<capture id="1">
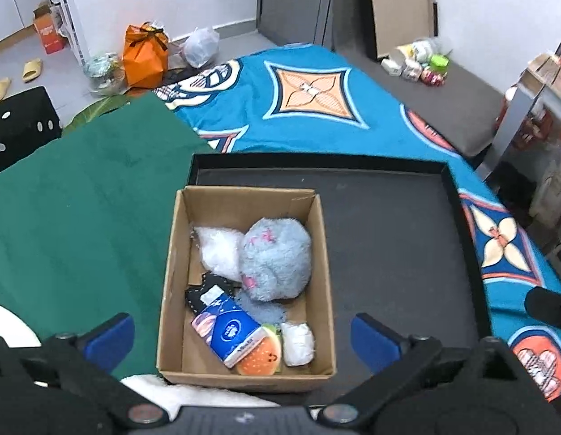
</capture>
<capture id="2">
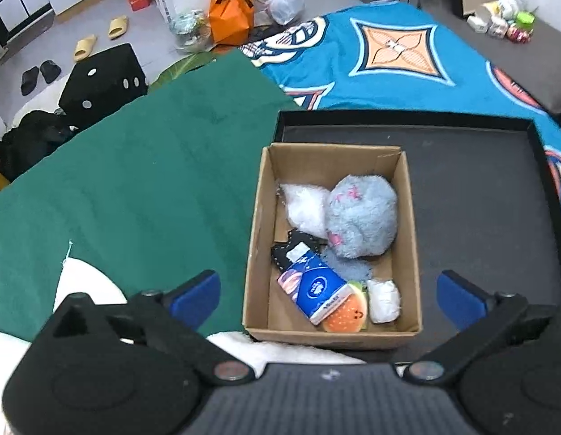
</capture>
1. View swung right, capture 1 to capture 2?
no
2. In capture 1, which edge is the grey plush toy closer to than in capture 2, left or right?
left
